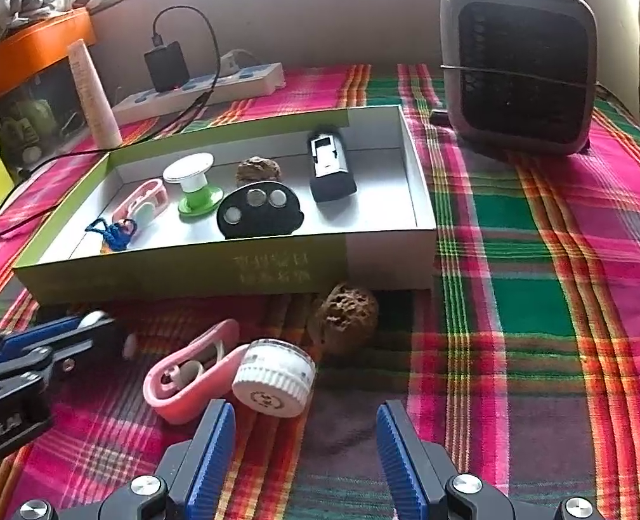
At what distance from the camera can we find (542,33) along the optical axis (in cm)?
20.2

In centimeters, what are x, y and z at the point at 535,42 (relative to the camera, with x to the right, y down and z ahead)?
(14.7, -15.4, 20.8)

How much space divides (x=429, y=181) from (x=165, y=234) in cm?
17.6

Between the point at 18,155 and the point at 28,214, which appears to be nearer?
the point at 28,214

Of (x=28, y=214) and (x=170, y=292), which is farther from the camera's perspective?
(x=28, y=214)

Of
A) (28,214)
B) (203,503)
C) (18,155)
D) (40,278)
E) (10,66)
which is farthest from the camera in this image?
(18,155)

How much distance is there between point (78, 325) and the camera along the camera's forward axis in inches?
6.26

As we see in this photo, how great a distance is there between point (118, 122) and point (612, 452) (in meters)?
0.622

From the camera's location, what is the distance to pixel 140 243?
0.239 meters

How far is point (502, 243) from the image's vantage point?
0.638ft

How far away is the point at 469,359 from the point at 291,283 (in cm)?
8.6

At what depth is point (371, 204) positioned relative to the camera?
0.232 m

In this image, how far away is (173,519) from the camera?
62 mm

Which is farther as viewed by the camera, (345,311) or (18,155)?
(18,155)

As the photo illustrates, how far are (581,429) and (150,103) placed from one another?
55.9 cm

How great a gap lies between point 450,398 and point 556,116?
0.732 feet

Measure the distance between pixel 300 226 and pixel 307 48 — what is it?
0.459 meters

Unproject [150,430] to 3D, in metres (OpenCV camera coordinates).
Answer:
(-0.070, 0.069, 0.139)

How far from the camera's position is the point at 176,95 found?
0.459 meters

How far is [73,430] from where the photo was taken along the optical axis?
14.1 centimetres

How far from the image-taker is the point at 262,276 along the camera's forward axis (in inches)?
7.06

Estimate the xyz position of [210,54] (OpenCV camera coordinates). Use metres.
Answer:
(-0.173, -0.347, 0.568)

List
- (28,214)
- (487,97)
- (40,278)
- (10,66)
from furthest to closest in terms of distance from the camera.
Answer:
(10,66)
(28,214)
(487,97)
(40,278)
